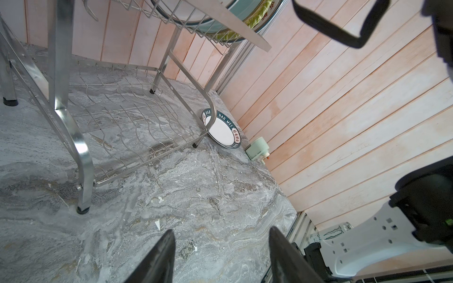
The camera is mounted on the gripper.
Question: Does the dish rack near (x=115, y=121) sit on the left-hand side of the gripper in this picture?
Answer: Yes.

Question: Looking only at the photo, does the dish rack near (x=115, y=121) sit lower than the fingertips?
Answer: No.

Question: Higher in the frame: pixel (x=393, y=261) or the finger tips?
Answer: The finger tips.

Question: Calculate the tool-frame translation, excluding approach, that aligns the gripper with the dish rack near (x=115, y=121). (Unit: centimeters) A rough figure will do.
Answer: 26 cm to the left, then 4 cm down.

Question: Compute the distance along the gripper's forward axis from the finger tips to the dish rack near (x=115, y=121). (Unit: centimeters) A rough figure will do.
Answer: Approx. 32 cm.

